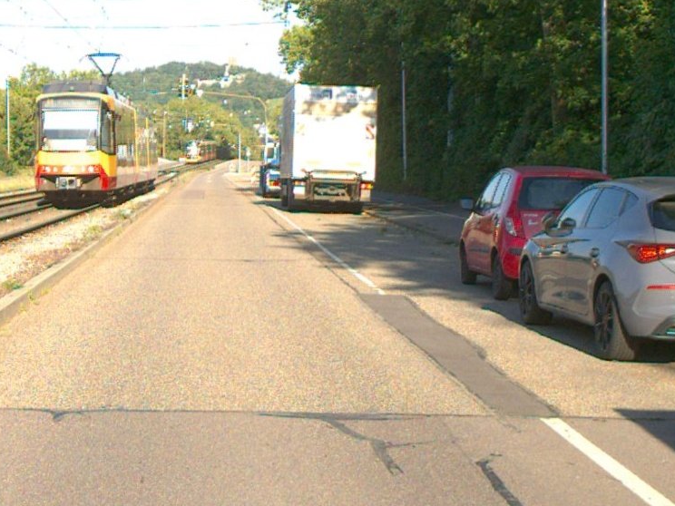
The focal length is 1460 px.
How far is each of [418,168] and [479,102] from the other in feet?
51.8

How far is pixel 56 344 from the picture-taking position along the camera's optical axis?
1192 cm

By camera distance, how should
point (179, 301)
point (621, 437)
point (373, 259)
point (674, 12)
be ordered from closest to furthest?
1. point (621, 437)
2. point (179, 301)
3. point (373, 259)
4. point (674, 12)

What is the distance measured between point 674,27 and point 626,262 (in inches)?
711

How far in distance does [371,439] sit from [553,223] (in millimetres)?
6343

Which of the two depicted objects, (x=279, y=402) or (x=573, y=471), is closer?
(x=573, y=471)

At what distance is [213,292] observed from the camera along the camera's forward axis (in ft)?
56.6

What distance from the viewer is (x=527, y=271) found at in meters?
15.1

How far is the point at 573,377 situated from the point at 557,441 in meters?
2.81

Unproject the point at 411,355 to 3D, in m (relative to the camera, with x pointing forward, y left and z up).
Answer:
(12.02, -0.58, -0.78)

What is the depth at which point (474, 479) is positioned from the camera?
7.32 m

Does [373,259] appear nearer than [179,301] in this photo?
No

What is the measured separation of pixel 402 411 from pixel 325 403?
566 millimetres

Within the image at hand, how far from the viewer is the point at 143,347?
39.3 feet

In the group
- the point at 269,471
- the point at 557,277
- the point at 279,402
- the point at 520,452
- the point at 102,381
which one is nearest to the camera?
the point at 269,471

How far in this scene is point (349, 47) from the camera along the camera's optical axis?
243 ft

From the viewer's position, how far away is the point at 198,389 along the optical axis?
387 inches

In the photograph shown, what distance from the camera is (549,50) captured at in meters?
39.6

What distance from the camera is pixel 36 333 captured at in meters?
12.7

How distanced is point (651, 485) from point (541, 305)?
23.9 feet

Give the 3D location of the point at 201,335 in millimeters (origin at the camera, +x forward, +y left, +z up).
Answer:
(13082, 1211, -699)

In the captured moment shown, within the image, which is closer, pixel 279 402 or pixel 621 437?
pixel 621 437

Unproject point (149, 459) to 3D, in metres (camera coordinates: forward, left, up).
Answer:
(7.57, 0.97, -1.01)
